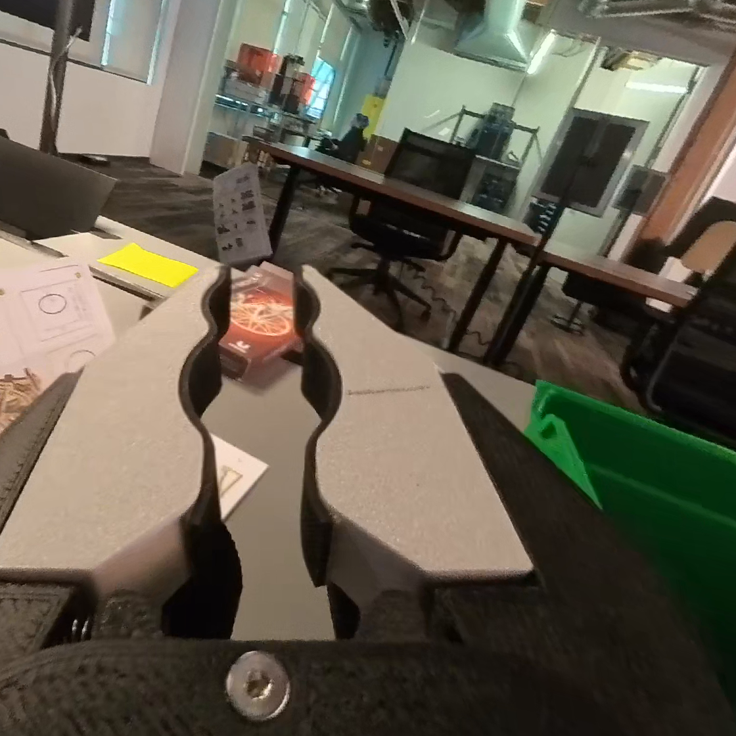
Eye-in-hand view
Query: Relative to the camera, is the dark red box located at (257,336) nearer than the yellow sticky note located at (148,261)? True or false?
Result: True.
Query: what depth is the spot at (74,330) at
Give it in cm. Digits only.
Result: 25.5
Query: Distance from camera to the spot at (631,277) minus distance to the green bin located at (725,541): what is it (cm)? Digits only.
Result: 191.6
Query: Let me know the depth of the spot at (294,631). Give it in cm. Digits only.
Result: 20.7
